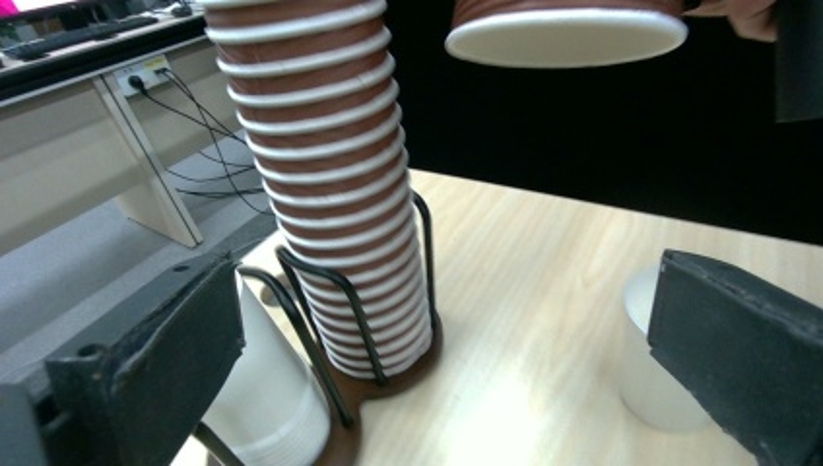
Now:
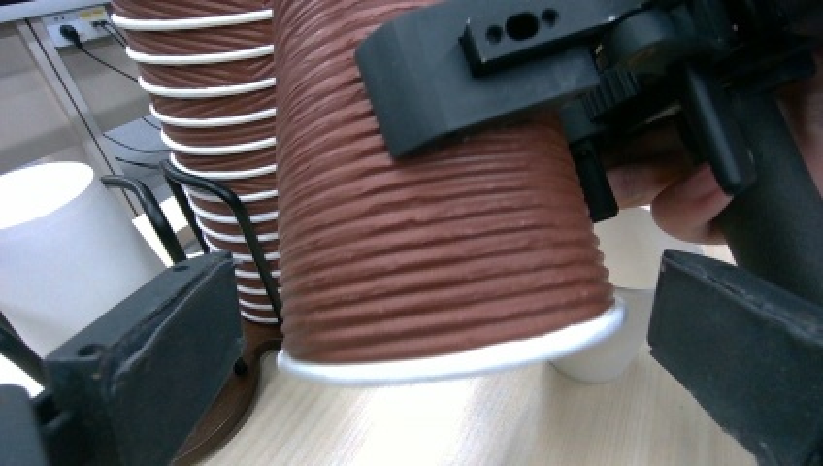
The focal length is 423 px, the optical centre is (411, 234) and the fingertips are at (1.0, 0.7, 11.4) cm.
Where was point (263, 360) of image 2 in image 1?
[362, 411]
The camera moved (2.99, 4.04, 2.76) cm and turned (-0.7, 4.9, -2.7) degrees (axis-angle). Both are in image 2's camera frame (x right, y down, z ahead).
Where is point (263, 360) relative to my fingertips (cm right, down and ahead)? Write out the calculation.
Same point in image 1: (362, 411)
Lens distortion: small
Corrected for the turn = (362, 411) rotated by (0.7, -4.9, 2.7) degrees = (317, 404)
Disparity in x = 317 - 263 = 54 px
Pixels from centre = 317 - 411 = -94 px
Depth = (focal length * move right - pixels from centre * move ahead) / disparity = (423 * 2.99 - (-94) * 2.76) / 54 = (1264.77 - (-259.44)) / 54 = 1524.21 / 54 = 28.2 cm
Right of the camera = (x - centre x) * depth / focal length = (263 - 411) * 28.2 / 423 = -9.9 cm
Down from the camera = (y - centre y) * depth / focal length = (360 - 234) * 28.2 / 423 = 8.4 cm
Offset = (right, down, depth) - fingertips = (-9.9, 8.4, 28.2) - (1.0, 0.7, 11.4) = (-10.9, 7.7, 16.8) cm
Between the fingers? no
